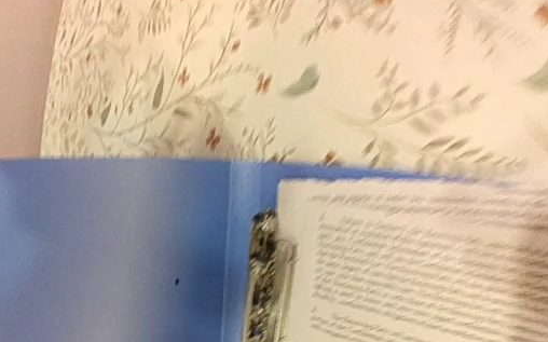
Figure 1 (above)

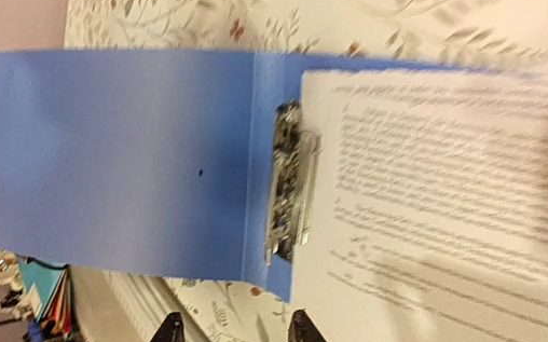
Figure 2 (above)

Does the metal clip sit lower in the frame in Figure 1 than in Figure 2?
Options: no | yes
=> yes
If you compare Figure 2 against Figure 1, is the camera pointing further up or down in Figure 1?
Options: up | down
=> up
